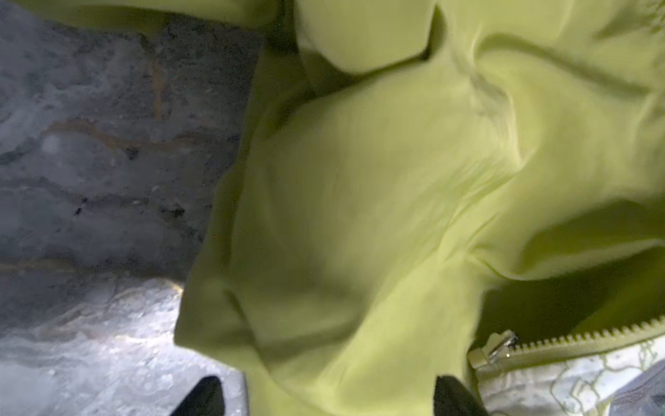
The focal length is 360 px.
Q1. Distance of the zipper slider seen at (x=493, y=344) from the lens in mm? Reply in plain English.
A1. The distance between the camera and the zipper slider seen at (x=493, y=344) comes out to 176 millimetres.

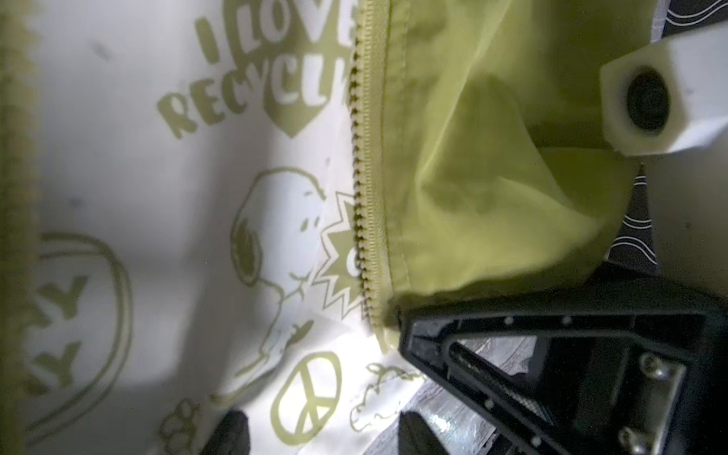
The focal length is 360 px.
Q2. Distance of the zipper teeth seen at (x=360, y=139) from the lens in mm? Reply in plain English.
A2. The distance between the camera and the zipper teeth seen at (x=360, y=139) comes out to 106 millimetres.

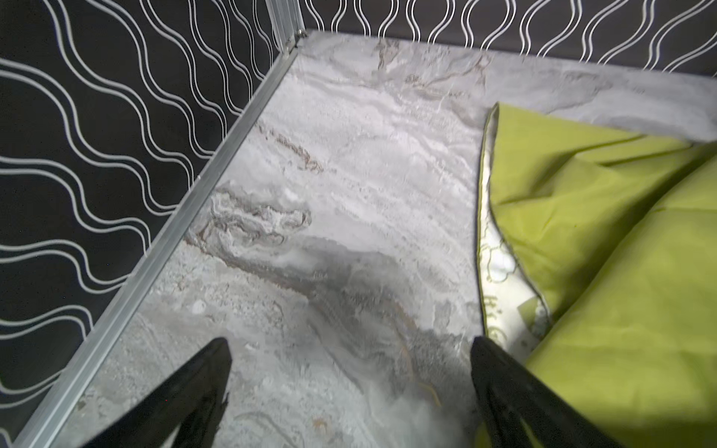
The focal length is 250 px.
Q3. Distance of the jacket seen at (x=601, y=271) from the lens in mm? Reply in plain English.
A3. The distance between the camera and the jacket seen at (x=601, y=271) comes out to 180 millimetres.

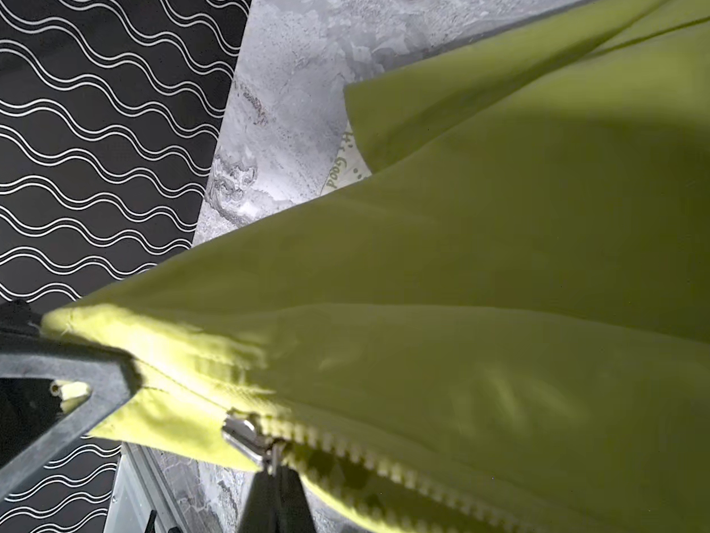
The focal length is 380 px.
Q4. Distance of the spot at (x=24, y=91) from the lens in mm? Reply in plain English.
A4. The distance between the camera and the spot at (x=24, y=91) comes out to 359 millimetres.

